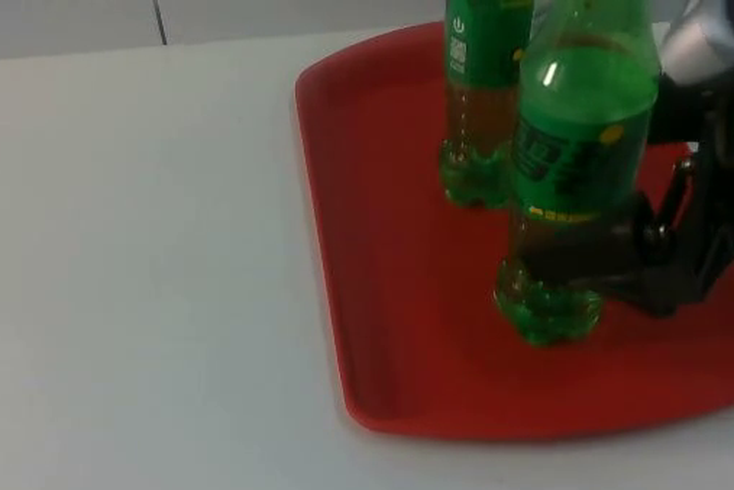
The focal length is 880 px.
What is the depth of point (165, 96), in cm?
68.3
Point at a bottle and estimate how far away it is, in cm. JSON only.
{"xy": [588, 71], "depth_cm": 38.4}
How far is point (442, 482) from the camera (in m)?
0.456
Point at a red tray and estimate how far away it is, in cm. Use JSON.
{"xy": [435, 366], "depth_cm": 50.1}
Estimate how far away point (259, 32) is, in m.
0.729
